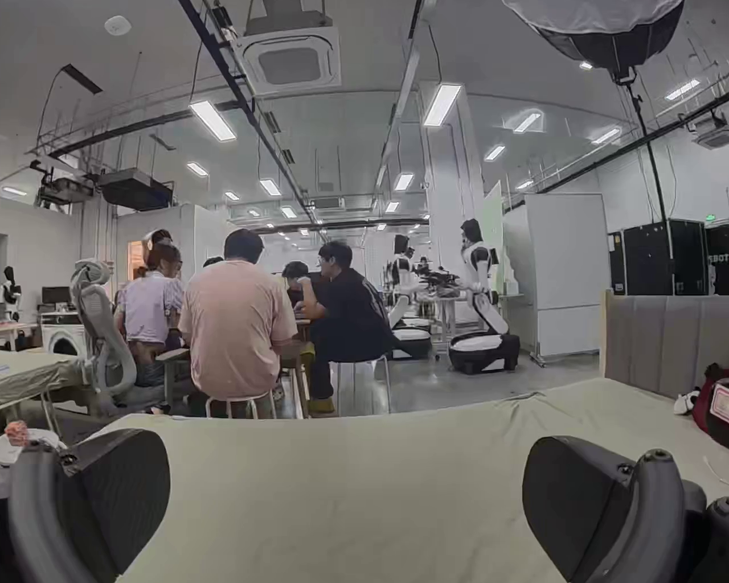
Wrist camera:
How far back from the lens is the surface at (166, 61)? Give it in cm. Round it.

Looks like 389 centimetres.

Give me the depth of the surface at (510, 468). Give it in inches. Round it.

26 inches from the camera.

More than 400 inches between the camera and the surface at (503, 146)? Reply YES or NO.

NO

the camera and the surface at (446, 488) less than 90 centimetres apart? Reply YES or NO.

YES

